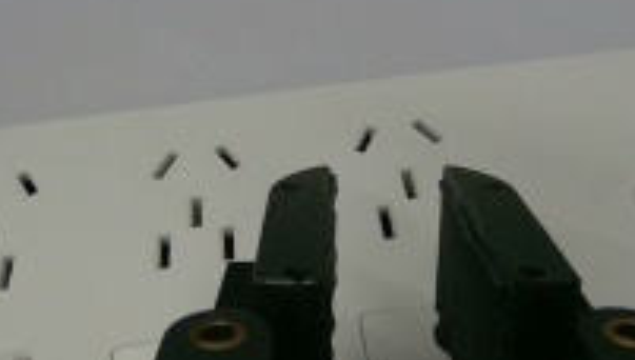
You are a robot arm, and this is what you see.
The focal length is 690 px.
I'd like the distance from the camera to pixel (67, 131). (Unit: centimeters)
15.9

How long would a straight line from pixel (11, 311) to pixel (260, 74) be in centimeters?
10.2

Now find how far pixel (232, 247) is from pixel (478, 20). (Unit: centimeters)
12.0

